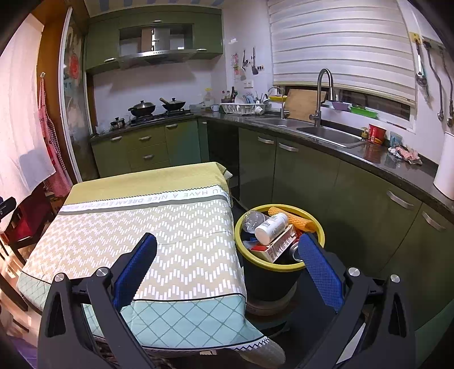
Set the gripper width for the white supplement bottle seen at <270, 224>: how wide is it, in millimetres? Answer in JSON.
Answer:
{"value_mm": 46}
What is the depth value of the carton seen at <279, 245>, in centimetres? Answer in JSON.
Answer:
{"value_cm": 36.7}
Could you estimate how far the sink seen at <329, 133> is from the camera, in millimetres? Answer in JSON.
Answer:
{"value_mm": 879}
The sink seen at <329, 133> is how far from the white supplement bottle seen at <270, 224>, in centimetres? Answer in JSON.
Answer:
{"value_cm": 82.8}
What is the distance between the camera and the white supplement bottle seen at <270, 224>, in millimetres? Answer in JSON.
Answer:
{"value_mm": 379}
